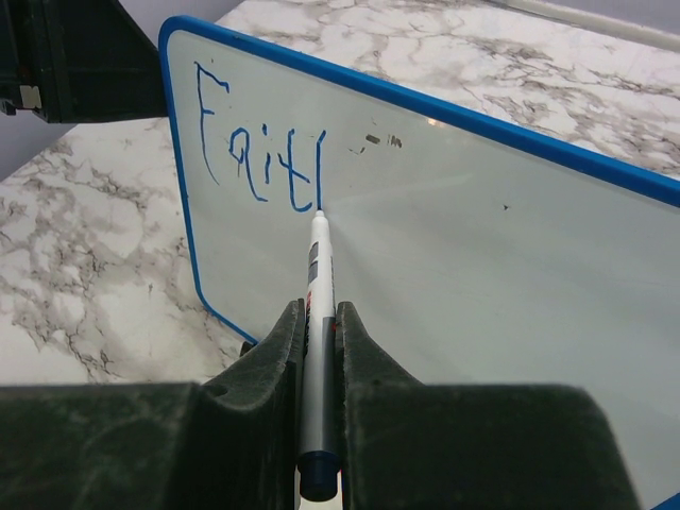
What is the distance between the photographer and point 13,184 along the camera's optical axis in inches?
18.20

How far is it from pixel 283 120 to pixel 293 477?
146 mm

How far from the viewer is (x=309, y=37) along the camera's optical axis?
21.40 inches

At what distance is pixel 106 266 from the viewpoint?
389 millimetres

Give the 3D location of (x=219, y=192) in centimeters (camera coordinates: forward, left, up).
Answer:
(24.2, 7.2, 3.8)

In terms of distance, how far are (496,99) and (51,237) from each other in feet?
1.588

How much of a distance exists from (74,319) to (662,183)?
1.366ft

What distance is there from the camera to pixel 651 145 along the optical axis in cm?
39.2

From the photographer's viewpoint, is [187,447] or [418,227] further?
[418,227]

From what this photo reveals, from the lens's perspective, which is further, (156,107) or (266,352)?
(156,107)

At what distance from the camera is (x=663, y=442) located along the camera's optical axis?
163mm

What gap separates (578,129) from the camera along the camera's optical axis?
412 mm

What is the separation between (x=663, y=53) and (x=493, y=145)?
478 mm

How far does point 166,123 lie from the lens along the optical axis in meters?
0.487

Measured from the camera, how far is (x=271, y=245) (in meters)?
0.241

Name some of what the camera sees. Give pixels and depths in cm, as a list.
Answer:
- white marker [317,267]: 16.0 cm
- board [478,244]: 16.3 cm

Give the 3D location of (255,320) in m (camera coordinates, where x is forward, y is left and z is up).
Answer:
(0.295, 0.062, -0.044)

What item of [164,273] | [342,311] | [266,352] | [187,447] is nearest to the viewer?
[187,447]
